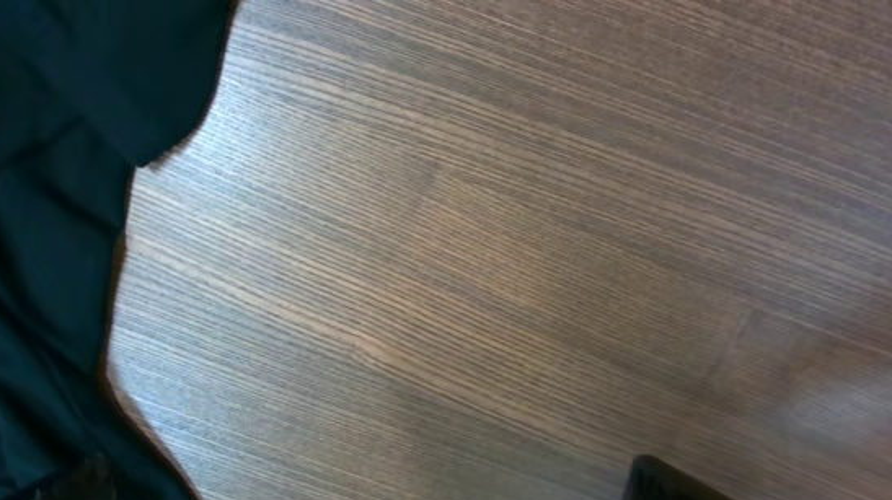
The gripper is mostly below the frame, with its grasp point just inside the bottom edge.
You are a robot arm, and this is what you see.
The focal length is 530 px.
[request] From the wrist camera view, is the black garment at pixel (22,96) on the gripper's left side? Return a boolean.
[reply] true
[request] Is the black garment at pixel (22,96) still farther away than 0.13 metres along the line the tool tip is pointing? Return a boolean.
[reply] true
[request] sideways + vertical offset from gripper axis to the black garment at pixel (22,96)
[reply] left 0.156 metres and up 0.048 metres
